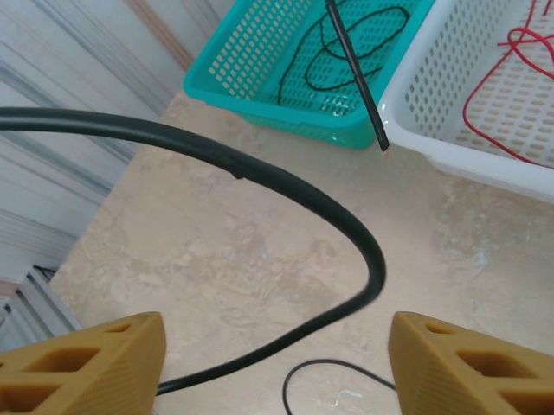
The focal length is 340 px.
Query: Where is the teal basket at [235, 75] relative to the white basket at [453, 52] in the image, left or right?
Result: Left
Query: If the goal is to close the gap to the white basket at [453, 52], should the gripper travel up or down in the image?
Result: Up
